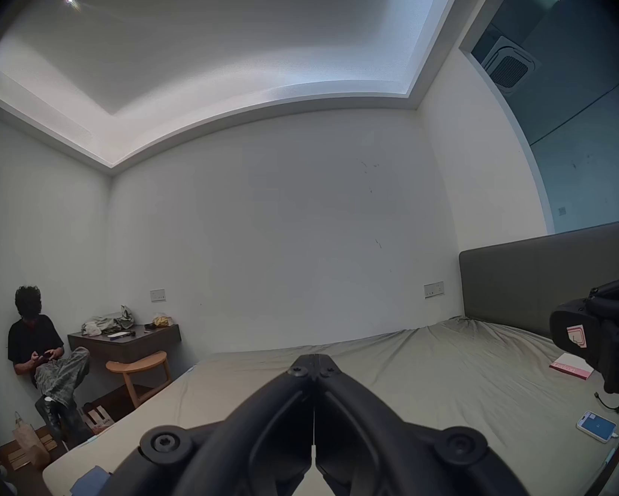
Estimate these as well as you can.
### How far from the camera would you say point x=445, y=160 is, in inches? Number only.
55

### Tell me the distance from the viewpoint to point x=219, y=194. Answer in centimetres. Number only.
155

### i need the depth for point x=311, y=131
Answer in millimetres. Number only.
1589

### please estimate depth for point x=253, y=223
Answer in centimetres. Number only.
151

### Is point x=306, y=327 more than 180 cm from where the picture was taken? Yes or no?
no

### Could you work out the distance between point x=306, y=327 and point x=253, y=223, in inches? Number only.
33

